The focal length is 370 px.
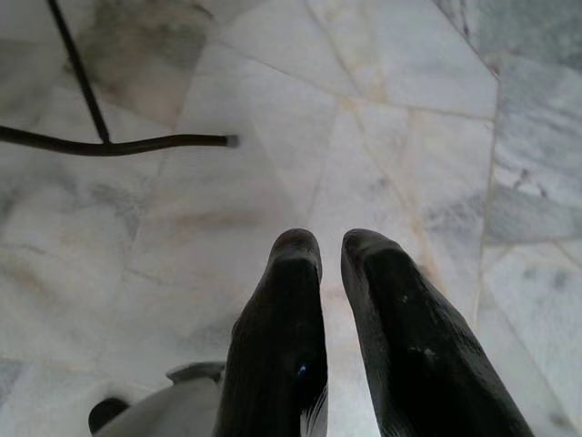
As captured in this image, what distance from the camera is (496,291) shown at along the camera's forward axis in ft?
2.238

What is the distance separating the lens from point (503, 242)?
70.3 cm

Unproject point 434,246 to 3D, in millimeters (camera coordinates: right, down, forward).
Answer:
(276, 59, 708)

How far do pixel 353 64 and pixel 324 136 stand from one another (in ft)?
0.635

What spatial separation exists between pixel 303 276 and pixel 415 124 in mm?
783

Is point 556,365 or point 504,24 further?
point 504,24

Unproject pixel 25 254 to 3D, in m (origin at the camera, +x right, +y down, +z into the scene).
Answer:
(-0.553, 0.081, 0.761)

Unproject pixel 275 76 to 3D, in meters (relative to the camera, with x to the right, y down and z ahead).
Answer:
(-0.036, -0.316, 0.840)

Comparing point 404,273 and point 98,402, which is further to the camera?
point 98,402

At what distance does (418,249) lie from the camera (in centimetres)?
70.8

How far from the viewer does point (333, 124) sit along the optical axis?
2.591 ft

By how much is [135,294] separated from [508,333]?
70.2 centimetres

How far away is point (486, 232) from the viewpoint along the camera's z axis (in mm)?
709

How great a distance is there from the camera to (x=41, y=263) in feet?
2.463

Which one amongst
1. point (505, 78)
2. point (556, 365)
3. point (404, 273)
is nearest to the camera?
point (404, 273)

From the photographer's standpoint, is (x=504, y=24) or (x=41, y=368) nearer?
(x=41, y=368)

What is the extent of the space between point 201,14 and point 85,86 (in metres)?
0.363

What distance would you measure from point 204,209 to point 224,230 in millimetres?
63

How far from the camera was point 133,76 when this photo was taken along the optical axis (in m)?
0.880

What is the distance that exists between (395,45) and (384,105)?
0.524ft

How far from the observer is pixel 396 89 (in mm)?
806

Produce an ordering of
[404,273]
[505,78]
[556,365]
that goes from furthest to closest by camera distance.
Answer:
1. [505,78]
2. [556,365]
3. [404,273]

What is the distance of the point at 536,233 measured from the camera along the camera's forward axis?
0.703m
